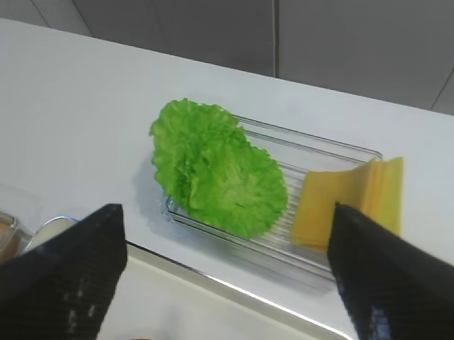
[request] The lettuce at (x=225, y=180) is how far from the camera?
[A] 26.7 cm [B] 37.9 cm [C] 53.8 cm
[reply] [B] 37.9 cm
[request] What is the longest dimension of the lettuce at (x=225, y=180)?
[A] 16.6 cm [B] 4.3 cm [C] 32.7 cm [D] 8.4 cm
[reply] [A] 16.6 cm
